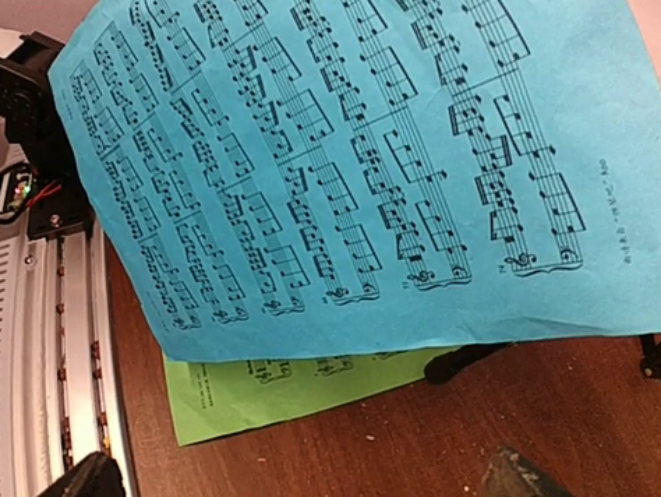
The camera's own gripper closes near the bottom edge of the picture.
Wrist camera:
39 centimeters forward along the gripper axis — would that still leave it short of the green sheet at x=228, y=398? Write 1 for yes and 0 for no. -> 0
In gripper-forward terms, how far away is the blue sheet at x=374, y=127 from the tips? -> about 9.4 centimeters
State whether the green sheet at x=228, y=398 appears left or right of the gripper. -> left
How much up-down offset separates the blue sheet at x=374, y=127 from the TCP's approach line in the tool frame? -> 5.6 centimeters up
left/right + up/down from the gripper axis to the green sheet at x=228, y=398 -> 4.6 centimeters left; 14.1 centimeters down
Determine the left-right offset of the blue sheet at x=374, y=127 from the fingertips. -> 2.6 centimeters right
